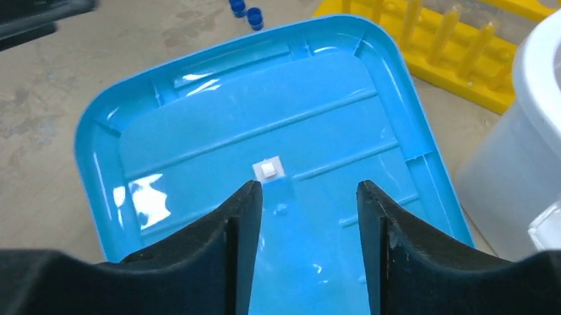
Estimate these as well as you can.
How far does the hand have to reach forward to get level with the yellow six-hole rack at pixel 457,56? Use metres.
0.215 metres
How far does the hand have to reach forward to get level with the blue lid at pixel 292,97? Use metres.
0.115 metres
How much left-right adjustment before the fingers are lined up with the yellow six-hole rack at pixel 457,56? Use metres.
right 0.144 metres
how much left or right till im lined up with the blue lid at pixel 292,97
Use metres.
left 0.013 metres
